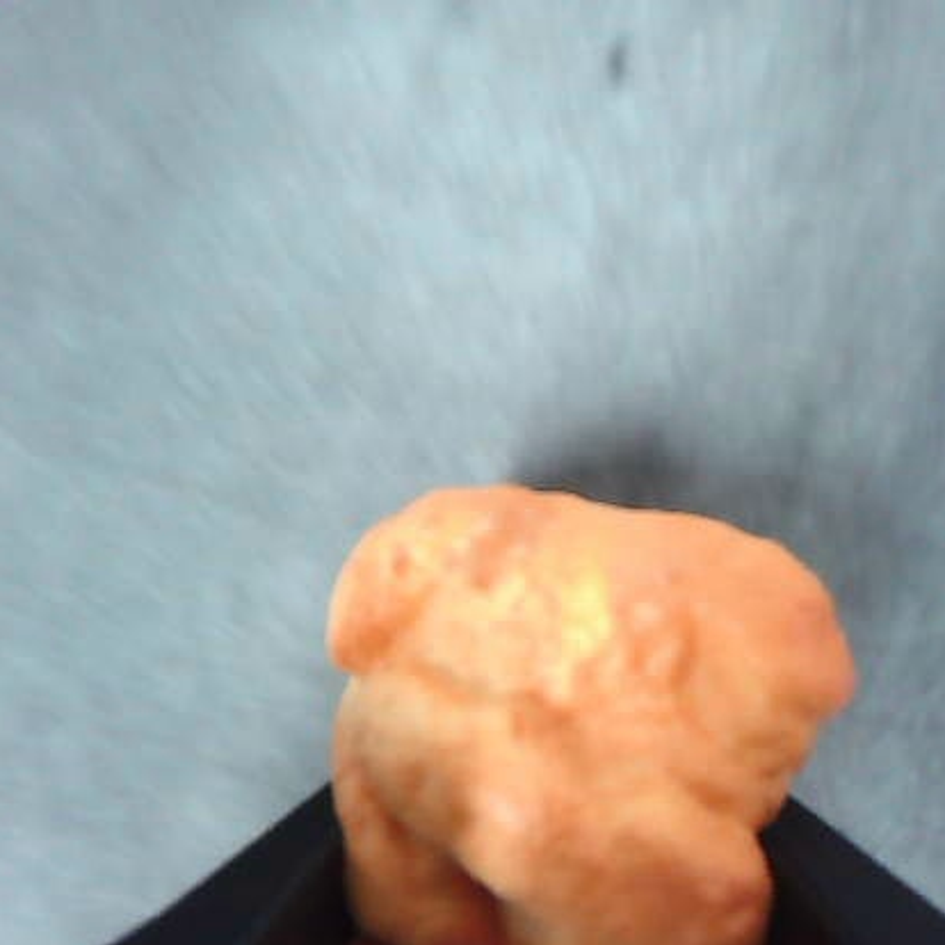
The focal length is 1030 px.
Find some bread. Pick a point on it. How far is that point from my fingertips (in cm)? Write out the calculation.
Where the fingertips would meet: pixel (551, 791), depth ≈ 12.3 cm
Bread: pixel (583, 731), depth ≈ 8.7 cm
Forward = object depth − fingertip depth = 8.7 − 12.3 = -3.6 cm
Right of the fingertips ≈ 0.2 cm
Down from the fingertips ≈ -1.4 cm
Straight-line distance = √(forward² + right² + down²) = √((-3.6)² + 0.2² + (-1.4)²) = 3.9 cm
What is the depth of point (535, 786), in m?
0.084
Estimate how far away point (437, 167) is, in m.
0.151
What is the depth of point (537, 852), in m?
0.082
